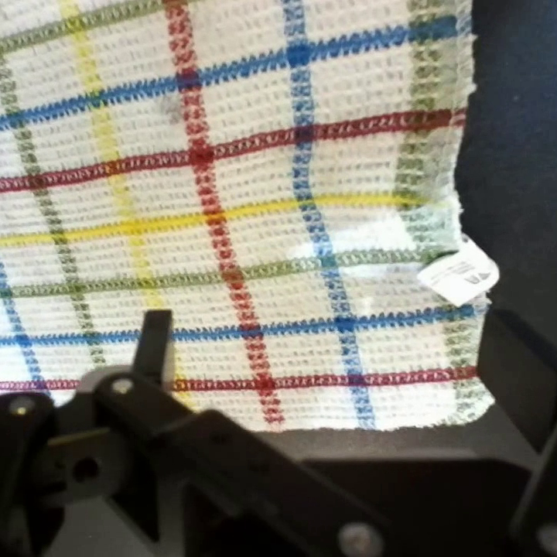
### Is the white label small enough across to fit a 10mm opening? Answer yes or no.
no

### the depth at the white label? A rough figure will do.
217mm

